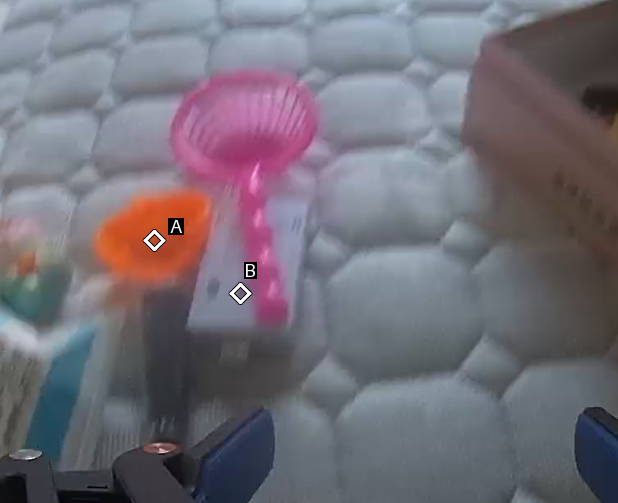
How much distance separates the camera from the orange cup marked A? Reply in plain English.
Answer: Somewhere near 29.2 centimetres.
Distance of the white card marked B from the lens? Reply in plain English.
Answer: About 27.1 centimetres.
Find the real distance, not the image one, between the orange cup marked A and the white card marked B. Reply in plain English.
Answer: Approximately 5.5 centimetres.
